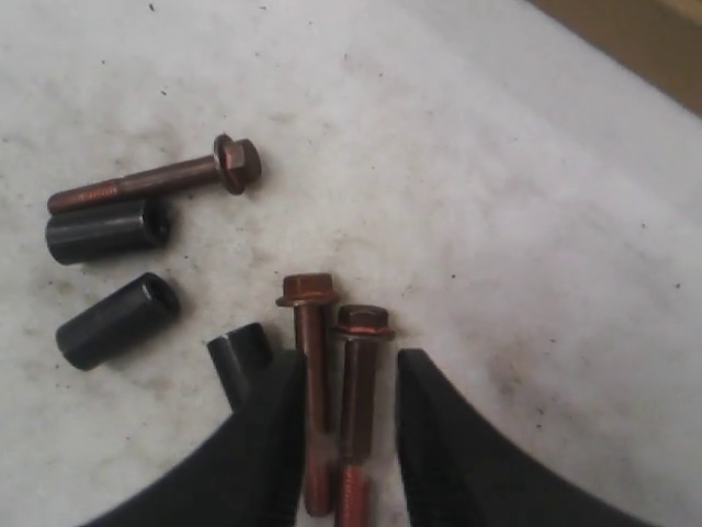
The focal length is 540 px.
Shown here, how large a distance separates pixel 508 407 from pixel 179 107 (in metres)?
0.150

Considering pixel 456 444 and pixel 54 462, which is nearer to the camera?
pixel 456 444

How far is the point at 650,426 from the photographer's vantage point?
16.3cm

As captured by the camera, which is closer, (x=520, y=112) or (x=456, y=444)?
(x=456, y=444)

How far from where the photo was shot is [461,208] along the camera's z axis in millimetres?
177

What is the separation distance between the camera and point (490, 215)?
17.6cm

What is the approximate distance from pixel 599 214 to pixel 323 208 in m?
0.089

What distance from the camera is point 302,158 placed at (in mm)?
185

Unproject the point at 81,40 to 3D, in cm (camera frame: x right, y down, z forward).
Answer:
(-9.9, -7.3, 19.9)

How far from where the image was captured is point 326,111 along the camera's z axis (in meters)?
0.186

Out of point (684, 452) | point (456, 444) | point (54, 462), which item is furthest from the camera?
point (54, 462)

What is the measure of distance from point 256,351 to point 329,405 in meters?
0.029

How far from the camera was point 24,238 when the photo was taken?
19.2 centimetres

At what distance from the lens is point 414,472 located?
9.8 centimetres

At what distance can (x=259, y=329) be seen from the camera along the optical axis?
0.168 meters

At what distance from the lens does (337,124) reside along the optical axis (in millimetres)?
185

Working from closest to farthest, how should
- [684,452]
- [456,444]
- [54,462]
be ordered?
[456,444]
[684,452]
[54,462]

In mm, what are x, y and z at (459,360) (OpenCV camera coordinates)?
(34, 39, 171)

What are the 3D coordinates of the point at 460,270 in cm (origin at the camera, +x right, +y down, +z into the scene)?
(3.5, 1.0, 17.5)

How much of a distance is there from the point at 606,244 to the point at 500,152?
0.144ft

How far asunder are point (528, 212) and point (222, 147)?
0.101 m

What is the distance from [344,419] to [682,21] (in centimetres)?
14.4

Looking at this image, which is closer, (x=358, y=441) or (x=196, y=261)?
(x=358, y=441)
